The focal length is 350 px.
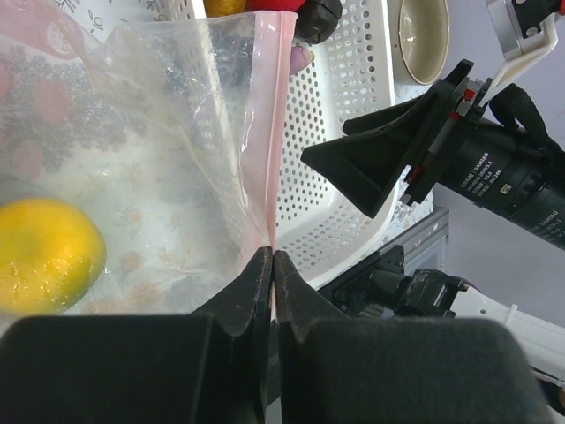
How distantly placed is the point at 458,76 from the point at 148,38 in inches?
10.17

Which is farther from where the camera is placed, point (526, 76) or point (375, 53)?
point (526, 76)

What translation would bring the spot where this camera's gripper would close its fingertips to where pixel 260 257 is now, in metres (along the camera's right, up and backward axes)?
(-0.004, 0.002, 0.021)

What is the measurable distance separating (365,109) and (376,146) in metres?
0.21

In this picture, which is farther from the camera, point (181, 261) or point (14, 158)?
point (181, 261)

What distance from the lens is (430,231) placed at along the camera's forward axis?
0.73 metres

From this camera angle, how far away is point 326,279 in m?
0.38

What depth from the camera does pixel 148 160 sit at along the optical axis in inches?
12.59

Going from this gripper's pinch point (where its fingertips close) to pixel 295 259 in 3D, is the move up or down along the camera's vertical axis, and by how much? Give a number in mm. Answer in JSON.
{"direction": "down", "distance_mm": 33}

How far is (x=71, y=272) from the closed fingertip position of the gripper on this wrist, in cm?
13.5

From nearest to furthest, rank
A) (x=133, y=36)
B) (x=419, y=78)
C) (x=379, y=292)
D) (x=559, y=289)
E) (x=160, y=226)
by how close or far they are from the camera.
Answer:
(x=133, y=36) → (x=160, y=226) → (x=419, y=78) → (x=379, y=292) → (x=559, y=289)

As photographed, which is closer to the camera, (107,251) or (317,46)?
(107,251)

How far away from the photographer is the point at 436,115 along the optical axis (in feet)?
0.67

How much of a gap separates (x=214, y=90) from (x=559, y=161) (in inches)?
9.60

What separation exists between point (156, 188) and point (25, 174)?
10.4 centimetres

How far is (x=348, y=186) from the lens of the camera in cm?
26.6

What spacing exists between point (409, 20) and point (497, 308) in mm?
435

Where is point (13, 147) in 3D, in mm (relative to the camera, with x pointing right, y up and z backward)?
(-194, 50, -253)

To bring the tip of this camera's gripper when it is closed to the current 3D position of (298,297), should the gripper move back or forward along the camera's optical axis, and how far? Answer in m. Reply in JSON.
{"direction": "back", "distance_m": 0.059}

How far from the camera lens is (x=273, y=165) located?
13.4cm

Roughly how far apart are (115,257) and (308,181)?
25.0 cm

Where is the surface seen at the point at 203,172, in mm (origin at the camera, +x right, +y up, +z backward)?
(-74, 44, -355)

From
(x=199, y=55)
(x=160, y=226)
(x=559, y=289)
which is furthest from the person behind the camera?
(x=559, y=289)

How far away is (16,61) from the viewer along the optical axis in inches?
9.69

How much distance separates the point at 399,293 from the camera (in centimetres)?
53.6

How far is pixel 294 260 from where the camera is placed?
40.2 centimetres

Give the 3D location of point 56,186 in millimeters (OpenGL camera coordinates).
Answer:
(-176, 23, -274)
